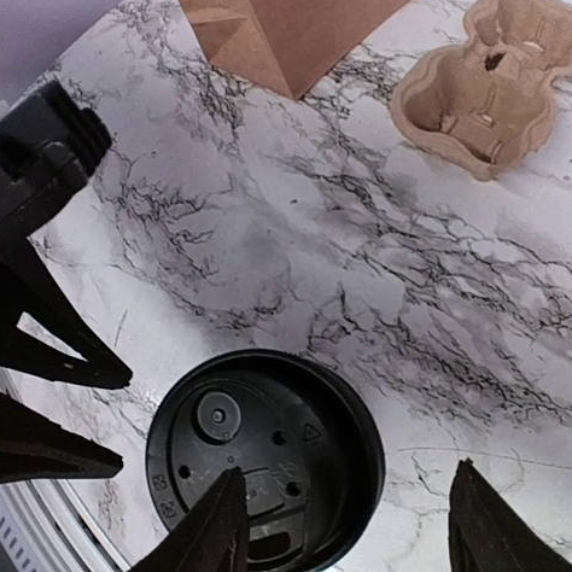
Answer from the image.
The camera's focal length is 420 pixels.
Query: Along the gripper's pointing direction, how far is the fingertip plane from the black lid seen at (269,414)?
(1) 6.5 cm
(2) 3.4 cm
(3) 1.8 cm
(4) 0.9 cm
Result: (2)
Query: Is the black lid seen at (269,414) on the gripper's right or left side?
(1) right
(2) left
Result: (2)
